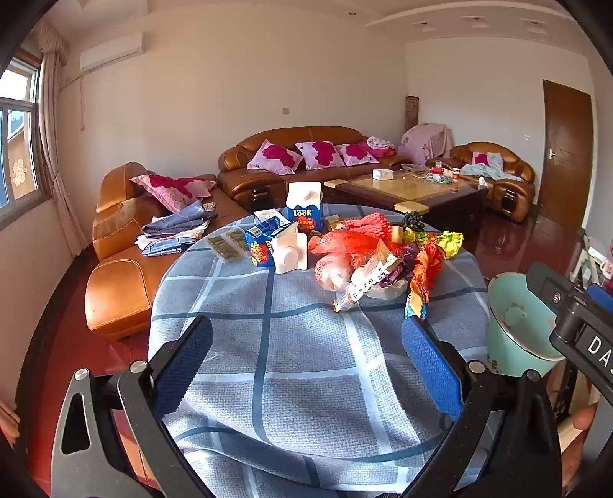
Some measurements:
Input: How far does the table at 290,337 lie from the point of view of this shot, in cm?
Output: Estimated at 27.3 cm.
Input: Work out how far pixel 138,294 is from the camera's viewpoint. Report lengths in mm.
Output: I'd estimate 786 mm.
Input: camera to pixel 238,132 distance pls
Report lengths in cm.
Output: That's 247.4 cm.
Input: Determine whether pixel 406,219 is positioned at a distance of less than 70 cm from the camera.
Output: Yep
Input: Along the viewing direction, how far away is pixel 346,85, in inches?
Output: I'd say 113.4 in.
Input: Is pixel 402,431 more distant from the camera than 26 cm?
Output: Nope
